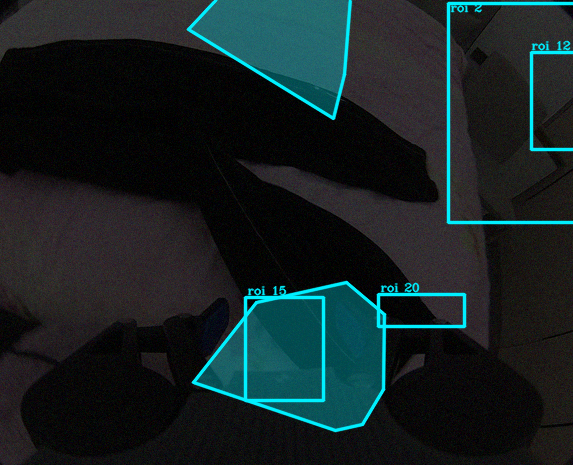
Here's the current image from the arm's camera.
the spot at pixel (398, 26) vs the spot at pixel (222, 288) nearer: the spot at pixel (222, 288)
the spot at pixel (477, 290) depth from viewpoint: 33.5 cm
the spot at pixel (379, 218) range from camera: 31.7 cm
